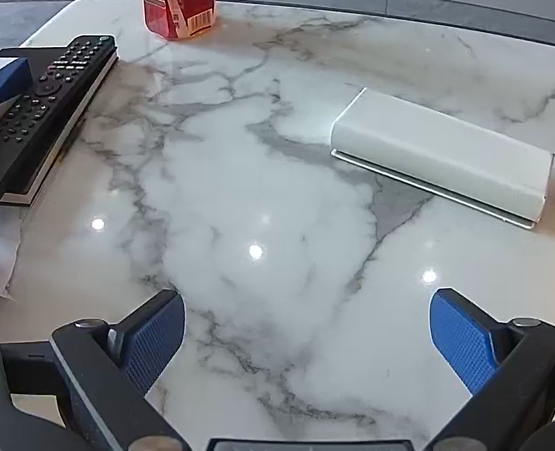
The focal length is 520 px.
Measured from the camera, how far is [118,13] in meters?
0.54

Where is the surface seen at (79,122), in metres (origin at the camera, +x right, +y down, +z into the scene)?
(-0.159, -0.079, 0.389)

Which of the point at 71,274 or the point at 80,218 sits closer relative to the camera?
the point at 71,274

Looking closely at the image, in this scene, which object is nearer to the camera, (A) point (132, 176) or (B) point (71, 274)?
(B) point (71, 274)

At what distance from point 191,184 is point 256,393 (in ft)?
0.51

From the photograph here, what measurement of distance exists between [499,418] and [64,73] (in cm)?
41.8

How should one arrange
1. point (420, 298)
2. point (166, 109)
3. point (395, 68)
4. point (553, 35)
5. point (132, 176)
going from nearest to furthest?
point (420, 298), point (132, 176), point (166, 109), point (395, 68), point (553, 35)

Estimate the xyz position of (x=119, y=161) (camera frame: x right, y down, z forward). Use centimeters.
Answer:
(-11.4, -4.5, 36.1)

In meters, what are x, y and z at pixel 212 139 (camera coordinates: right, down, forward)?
(-0.048, -0.063, 0.376)

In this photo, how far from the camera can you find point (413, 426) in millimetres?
230

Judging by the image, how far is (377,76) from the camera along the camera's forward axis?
1.439 feet

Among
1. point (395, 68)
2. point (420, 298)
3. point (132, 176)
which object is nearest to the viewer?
point (420, 298)

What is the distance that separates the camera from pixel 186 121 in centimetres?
39.3

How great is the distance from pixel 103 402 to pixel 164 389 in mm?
181

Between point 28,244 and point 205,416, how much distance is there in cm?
16.2

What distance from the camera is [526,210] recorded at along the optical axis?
0.998 feet

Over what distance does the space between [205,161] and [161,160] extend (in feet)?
0.10

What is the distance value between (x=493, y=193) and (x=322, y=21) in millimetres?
298

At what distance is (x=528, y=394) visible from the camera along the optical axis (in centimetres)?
7.6

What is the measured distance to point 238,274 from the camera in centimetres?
29.4

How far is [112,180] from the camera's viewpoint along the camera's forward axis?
0.35 metres

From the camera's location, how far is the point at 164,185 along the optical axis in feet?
1.13

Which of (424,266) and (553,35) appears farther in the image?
(553,35)
